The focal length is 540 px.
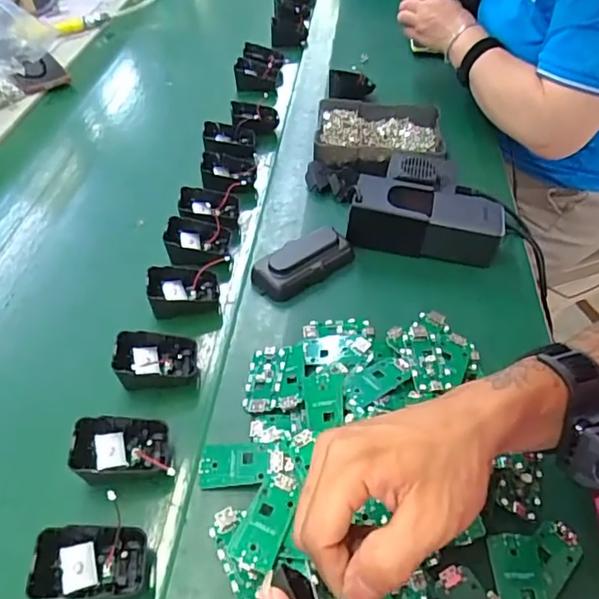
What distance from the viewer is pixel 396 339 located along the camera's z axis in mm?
478

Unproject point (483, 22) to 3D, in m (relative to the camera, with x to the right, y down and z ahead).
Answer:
(0.262, -0.395, 0.743)

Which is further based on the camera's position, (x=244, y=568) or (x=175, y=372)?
(x=175, y=372)

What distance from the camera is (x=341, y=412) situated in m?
0.429

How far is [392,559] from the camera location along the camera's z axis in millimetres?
247

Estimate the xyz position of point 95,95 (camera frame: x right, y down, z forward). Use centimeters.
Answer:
(-34.9, -34.9, 90.2)

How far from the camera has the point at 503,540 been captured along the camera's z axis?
0.381 metres

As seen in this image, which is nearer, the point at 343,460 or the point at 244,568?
the point at 343,460

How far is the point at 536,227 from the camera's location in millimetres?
823

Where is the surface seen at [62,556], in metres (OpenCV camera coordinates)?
(-0.157, 0.170, 0.370)

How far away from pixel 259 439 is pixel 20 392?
290 mm

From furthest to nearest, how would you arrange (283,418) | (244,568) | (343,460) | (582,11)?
(582,11) > (283,418) > (244,568) > (343,460)

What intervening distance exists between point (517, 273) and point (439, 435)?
357 mm

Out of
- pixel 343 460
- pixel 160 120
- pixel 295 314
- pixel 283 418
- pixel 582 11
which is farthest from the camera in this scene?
pixel 160 120

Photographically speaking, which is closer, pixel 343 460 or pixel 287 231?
pixel 343 460

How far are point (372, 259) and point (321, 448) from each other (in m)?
0.320

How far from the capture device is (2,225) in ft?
2.083

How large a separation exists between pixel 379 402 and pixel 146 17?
40.71 inches

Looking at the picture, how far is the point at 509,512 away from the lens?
1.294 feet

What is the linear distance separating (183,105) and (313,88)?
0.775ft

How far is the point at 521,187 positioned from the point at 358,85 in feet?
0.956

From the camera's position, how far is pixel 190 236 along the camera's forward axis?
58.1cm

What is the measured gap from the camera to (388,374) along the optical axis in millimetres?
456
